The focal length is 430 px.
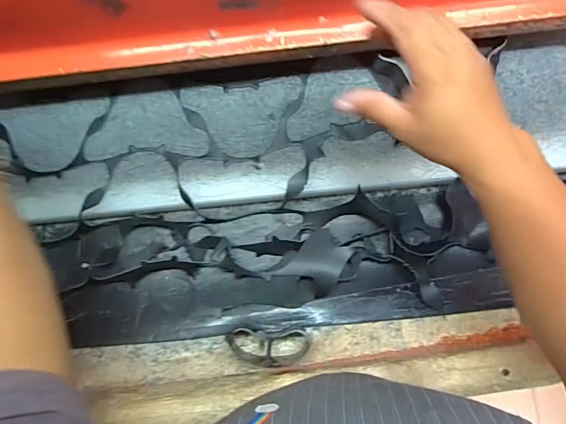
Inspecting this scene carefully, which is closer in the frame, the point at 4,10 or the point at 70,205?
the point at 4,10

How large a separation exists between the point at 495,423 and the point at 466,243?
0.256 meters

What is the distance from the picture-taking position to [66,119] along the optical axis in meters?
0.486

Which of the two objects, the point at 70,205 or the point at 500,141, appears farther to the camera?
the point at 70,205

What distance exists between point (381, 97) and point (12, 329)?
33.4 cm

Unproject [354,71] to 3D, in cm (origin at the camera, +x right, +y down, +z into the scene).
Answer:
(8.3, -16.3, 49.8)

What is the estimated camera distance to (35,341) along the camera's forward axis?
13.61 inches

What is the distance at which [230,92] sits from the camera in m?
0.493

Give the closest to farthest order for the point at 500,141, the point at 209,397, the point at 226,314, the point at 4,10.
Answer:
the point at 500,141, the point at 4,10, the point at 209,397, the point at 226,314

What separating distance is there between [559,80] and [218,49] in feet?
1.261

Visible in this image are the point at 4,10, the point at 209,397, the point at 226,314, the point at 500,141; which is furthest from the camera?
the point at 226,314

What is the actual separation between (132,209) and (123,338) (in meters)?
0.140

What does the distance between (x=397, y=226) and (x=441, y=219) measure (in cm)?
6.2

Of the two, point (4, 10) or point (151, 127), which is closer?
point (4, 10)

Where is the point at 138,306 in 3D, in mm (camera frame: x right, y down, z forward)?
(-160, 104, 477)

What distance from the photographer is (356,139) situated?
1.582 feet

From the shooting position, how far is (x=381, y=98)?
327 mm

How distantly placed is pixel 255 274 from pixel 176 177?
138mm

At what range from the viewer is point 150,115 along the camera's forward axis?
488mm

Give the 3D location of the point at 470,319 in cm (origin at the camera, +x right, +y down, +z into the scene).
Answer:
(20.4, 11.8, 47.0)

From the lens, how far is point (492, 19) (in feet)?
1.417

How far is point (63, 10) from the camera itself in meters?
0.369

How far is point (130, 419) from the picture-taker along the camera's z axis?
41.2 centimetres
